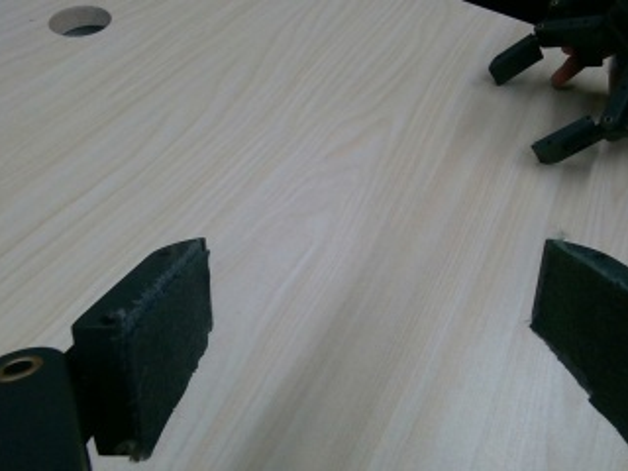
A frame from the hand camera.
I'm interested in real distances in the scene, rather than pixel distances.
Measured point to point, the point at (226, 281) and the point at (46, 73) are 24 centimeters apart.
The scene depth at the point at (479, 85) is 35 centimeters.
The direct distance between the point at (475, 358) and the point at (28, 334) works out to 23 centimeters.
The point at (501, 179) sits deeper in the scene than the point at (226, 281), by 5 centimeters.
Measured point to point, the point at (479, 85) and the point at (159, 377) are 36 centimeters apart.
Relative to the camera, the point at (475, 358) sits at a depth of 22 centimeters.
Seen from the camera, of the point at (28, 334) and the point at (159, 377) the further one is the point at (28, 334).
